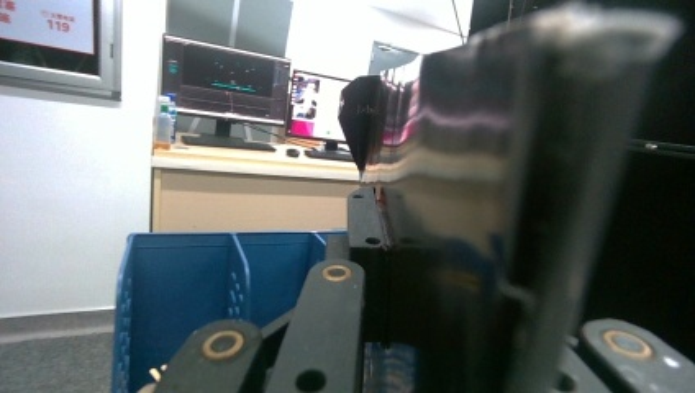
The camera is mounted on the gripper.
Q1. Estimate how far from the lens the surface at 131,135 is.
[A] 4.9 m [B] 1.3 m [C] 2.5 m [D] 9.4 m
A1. [B] 1.3 m

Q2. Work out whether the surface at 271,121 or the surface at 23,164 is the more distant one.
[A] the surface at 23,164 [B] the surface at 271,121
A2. [B] the surface at 271,121

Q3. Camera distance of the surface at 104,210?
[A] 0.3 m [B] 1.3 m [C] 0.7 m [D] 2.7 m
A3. [B] 1.3 m

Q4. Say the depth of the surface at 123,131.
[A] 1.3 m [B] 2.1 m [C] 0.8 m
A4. [A] 1.3 m

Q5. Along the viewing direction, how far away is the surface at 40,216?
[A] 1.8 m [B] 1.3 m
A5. [B] 1.3 m

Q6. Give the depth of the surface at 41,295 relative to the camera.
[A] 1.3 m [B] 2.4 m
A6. [A] 1.3 m

